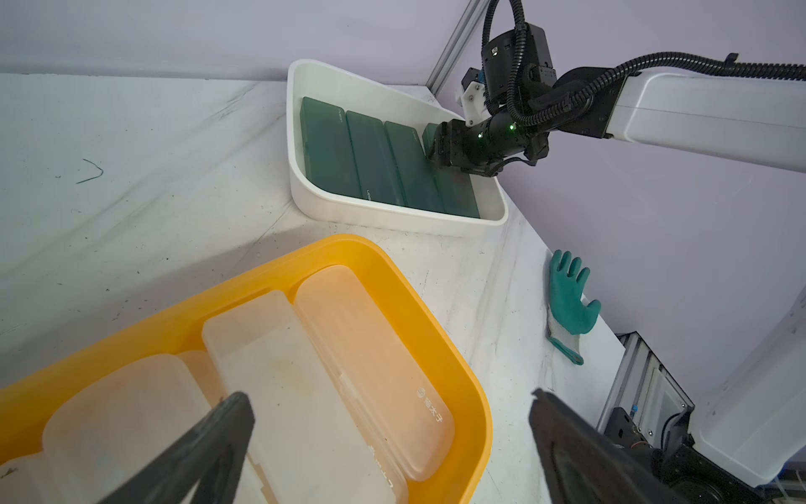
**Does the yellow tray at pixel x=169, y=333 lie left or right of the jaws?**
The yellow tray at pixel x=169, y=333? left.

**From the tips of the fingers, how far forward along the approach axis is the yellow tray at pixel x=169, y=333?**
Approximately 9.7 centimetres.

